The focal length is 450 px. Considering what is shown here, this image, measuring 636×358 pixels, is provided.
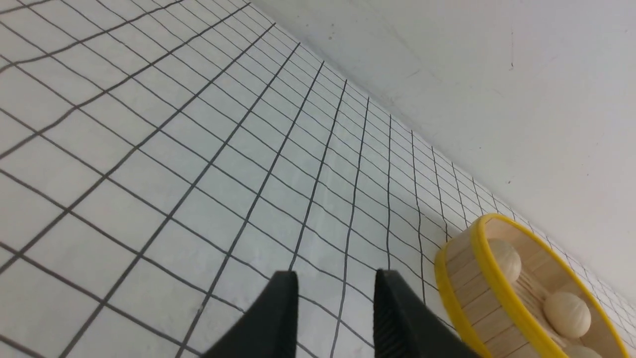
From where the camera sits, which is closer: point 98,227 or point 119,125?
point 98,227

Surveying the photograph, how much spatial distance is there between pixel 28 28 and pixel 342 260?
0.30 m

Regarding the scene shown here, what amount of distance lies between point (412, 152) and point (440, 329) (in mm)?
612

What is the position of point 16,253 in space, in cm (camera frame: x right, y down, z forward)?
(-14.7, 3.3, 21.7)

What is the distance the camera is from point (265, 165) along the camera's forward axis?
0.41 metres

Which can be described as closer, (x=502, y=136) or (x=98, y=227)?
(x=98, y=227)

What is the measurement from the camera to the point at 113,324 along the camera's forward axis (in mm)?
223

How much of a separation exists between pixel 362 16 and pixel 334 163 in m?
0.33

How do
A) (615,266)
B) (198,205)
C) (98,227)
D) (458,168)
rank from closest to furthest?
(98,227) → (198,205) → (458,168) → (615,266)

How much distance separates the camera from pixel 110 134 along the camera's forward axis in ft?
1.02

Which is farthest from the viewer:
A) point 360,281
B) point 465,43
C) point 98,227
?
point 465,43

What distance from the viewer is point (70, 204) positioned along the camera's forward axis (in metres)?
0.25

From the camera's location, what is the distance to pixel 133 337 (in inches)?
8.86

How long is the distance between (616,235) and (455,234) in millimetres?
500

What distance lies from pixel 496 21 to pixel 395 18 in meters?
0.15

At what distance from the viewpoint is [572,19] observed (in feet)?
2.19

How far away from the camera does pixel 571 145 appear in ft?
2.56

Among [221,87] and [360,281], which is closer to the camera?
[360,281]

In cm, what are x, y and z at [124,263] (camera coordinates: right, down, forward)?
(-10.9, 4.4, 25.0)

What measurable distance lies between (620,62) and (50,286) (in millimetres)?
796

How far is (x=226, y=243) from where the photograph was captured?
1.014ft

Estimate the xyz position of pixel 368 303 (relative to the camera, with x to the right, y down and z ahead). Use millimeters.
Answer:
(39, 96, 364)

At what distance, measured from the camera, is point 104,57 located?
1.197 feet
